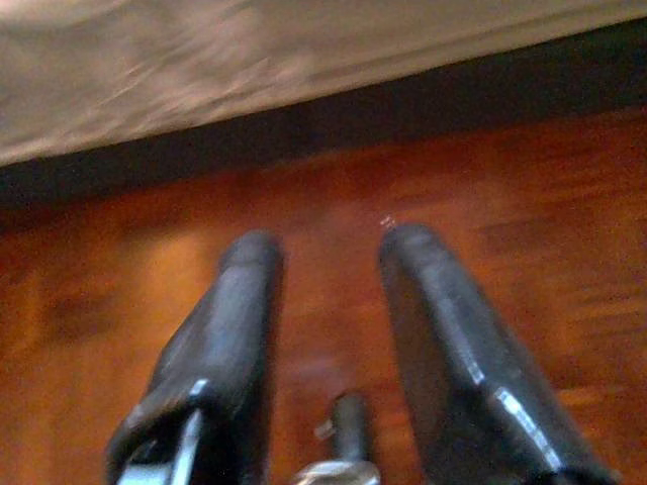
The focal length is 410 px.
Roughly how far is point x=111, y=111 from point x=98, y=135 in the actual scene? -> approx. 5.1 centimetres
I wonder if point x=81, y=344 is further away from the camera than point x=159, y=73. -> yes
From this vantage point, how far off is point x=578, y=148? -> approx. 82.8 centimetres
